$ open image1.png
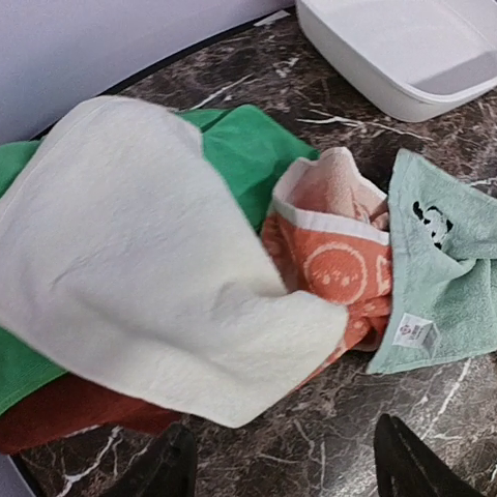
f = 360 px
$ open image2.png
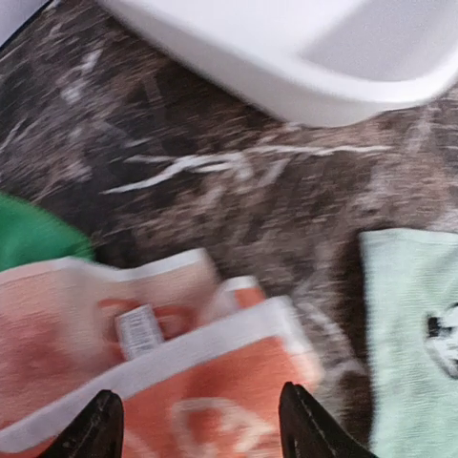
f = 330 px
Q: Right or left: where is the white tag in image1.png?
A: right
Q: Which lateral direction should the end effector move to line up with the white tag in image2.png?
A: left
